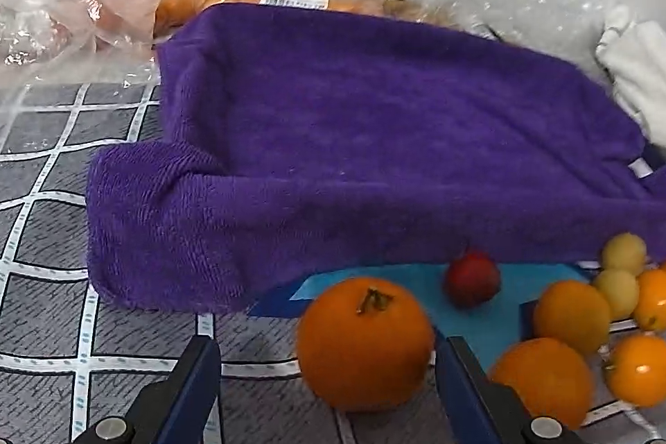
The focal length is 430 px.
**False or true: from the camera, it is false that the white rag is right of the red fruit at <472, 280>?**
False

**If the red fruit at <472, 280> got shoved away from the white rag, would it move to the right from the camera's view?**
No

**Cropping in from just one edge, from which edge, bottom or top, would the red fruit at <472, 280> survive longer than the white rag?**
Top

